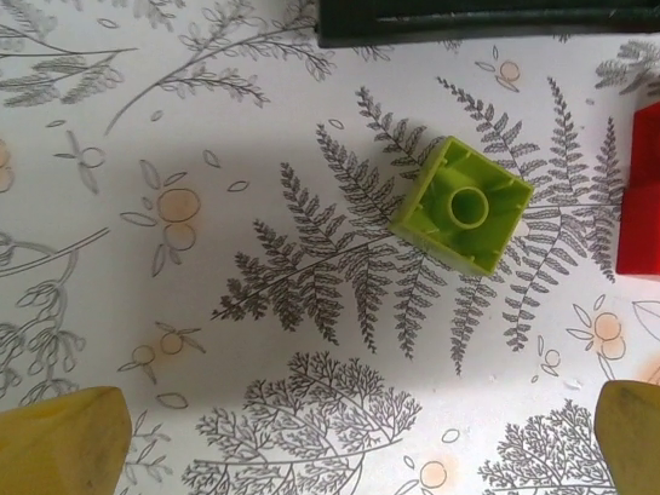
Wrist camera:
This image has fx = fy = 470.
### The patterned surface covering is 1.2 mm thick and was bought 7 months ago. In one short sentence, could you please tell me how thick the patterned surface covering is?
The patterned surface covering is 1.2 mm thick.

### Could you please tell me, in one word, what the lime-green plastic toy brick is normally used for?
Building

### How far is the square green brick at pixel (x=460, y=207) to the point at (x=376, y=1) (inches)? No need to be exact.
3

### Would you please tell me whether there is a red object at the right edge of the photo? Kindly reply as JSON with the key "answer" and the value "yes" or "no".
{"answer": "yes"}

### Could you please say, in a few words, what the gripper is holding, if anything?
Nothing at all

